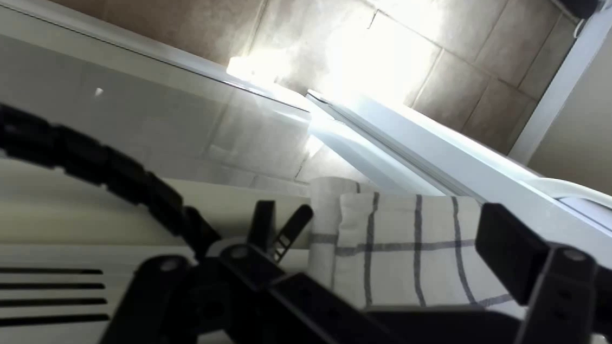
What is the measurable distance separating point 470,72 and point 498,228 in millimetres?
1329

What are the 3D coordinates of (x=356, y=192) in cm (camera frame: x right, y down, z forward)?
(2.3, 0.9, 18.3)

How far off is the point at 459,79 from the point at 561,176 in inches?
24.09

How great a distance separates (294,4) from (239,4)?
0.445 feet

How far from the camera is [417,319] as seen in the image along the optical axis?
92 mm

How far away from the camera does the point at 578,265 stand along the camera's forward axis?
0.366 ft

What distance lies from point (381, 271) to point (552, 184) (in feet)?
1.724

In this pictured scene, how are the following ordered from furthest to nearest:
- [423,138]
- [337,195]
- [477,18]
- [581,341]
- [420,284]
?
[477,18] → [423,138] → [420,284] → [337,195] → [581,341]

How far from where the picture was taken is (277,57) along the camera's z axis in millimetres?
964

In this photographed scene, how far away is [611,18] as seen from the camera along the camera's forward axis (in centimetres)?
145.1

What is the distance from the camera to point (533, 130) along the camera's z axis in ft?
5.322

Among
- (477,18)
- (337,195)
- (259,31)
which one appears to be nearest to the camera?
(337,195)

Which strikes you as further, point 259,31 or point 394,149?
point 259,31

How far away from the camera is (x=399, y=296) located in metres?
0.194

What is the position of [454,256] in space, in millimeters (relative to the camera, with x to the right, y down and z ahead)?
(85, 48, 228)

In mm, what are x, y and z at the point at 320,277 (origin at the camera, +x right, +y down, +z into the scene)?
(6, 43, 162)

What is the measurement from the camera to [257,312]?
0.323ft

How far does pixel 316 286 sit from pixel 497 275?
0.086 metres

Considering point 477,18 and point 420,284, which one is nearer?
point 420,284

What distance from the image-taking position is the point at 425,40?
3.854ft

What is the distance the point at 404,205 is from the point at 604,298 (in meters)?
0.103

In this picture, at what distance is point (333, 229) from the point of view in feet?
0.558

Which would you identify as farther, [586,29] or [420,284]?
[586,29]
